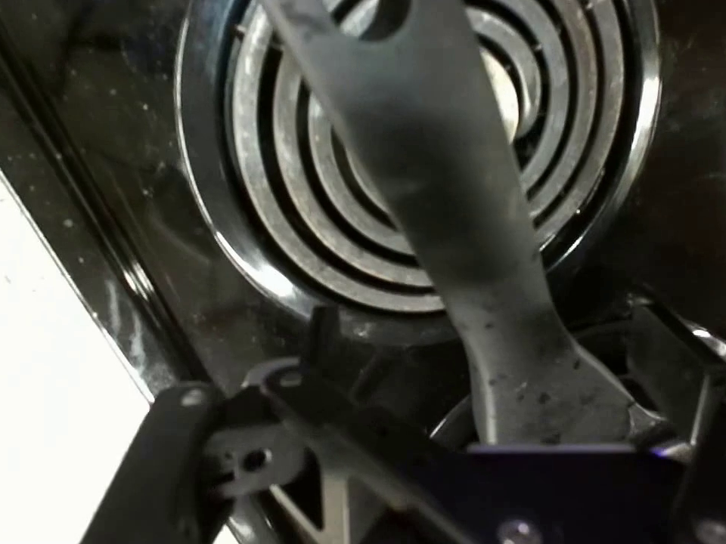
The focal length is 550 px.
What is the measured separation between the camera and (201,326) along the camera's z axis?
0.21 meters

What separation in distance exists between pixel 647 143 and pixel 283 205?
0.503 ft

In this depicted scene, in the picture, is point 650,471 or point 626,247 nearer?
point 650,471

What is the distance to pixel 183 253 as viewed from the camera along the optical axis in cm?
20.0

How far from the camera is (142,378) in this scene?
0.673 ft

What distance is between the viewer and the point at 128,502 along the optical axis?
3.30 inches

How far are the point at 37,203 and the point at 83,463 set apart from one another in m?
0.14

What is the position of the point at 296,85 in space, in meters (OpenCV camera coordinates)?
(-0.021, -0.060, 0.180)

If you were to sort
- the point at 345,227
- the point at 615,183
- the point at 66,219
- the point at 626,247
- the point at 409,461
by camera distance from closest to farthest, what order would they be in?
1. the point at 409,461
2. the point at 66,219
3. the point at 345,227
4. the point at 615,183
5. the point at 626,247

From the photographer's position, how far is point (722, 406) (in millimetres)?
98

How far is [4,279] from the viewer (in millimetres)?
232

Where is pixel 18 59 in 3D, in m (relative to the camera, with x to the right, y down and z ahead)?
(-0.101, -0.062, 0.167)

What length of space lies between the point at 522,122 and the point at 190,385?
15.5 cm

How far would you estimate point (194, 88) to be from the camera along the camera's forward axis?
179 millimetres

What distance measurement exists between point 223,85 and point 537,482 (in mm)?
151

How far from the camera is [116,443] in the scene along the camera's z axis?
259mm

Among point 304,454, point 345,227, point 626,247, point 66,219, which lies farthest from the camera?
point 626,247

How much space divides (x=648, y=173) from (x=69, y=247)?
0.748 ft

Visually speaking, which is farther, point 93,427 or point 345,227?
point 93,427

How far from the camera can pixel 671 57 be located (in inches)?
8.67

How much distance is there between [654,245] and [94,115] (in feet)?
0.77

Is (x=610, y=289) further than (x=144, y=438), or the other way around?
(x=610, y=289)

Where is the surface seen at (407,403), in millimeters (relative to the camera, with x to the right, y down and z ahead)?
(20, 58, 246)
